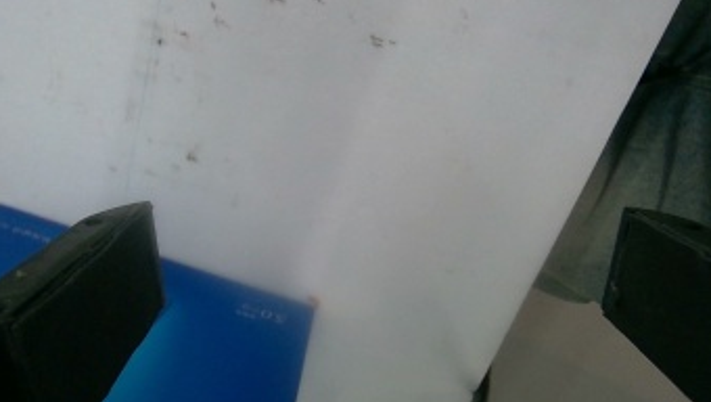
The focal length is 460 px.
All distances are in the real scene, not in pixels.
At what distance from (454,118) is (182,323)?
0.699ft

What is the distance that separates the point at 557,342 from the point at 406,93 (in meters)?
1.058

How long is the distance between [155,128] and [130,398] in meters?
0.170

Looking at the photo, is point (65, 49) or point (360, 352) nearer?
point (65, 49)

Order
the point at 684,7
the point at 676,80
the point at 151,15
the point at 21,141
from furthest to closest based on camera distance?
the point at 676,80, the point at 684,7, the point at 21,141, the point at 151,15

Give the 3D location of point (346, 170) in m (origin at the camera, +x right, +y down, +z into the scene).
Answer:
(-0.007, -0.020, 0.307)

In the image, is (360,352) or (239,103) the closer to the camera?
(239,103)

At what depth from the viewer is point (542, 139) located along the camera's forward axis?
0.985 ft

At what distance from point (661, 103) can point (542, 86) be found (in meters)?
0.221

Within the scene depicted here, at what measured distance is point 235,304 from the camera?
1.006 ft

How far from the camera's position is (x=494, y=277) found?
0.331 m

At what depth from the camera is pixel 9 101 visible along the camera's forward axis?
295 millimetres

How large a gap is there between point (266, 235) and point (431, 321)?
139mm

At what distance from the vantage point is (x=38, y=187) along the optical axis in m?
0.313

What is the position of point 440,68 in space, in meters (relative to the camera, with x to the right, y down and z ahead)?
(0.053, -0.083, 0.287)

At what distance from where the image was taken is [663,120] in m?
0.428

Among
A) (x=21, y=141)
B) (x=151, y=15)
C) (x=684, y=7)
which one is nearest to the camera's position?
(x=151, y=15)

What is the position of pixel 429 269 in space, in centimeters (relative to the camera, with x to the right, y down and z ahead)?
(5.3, 4.9, 32.9)

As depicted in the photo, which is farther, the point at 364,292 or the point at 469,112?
the point at 364,292

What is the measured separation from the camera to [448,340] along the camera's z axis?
0.347 m

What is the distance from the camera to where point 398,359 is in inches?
13.89

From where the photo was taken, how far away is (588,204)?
1.433 feet

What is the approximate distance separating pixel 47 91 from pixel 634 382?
1.376 metres
